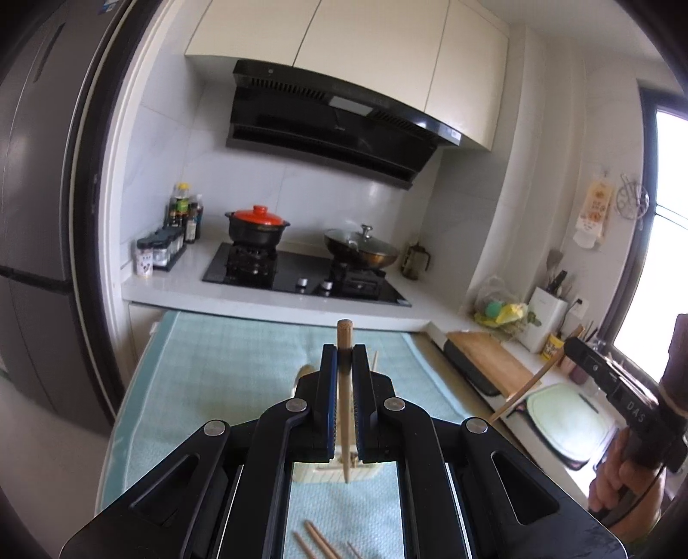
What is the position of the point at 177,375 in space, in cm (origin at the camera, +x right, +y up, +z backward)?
(-34.3, -19.0, -45.6)

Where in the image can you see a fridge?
(39,215)

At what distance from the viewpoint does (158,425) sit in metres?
0.33

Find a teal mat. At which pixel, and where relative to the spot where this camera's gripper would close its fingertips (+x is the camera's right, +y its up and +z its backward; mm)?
[237, 366], offset (-236, -149, -417)

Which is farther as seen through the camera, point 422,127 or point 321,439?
point 422,127

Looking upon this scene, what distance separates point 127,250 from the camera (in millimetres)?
590

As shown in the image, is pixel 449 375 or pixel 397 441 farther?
pixel 449 375

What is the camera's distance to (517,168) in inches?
33.99

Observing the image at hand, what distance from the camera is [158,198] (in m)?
0.77

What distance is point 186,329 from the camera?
59.7 centimetres

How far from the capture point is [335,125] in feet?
3.04

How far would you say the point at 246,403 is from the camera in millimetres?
460

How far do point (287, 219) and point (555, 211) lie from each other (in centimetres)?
120.7

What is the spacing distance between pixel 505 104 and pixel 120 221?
4.911 feet

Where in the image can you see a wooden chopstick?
(345, 333)

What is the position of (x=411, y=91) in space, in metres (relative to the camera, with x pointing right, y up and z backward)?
(0.250, 0.696, -0.748)

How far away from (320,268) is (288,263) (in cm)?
13.8

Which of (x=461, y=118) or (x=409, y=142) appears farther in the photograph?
(x=409, y=142)

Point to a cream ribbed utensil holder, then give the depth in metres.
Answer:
(327, 473), 0.327 metres

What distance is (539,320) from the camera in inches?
33.57

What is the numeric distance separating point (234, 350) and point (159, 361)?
0.19 meters
